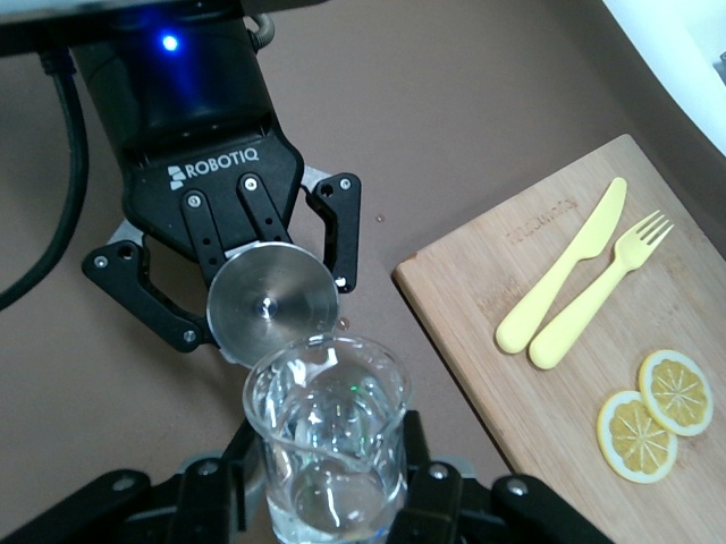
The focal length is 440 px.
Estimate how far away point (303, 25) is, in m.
0.355
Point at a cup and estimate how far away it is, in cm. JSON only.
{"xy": [326, 399], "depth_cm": 14.8}
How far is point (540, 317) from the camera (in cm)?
29.8
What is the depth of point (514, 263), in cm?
31.2
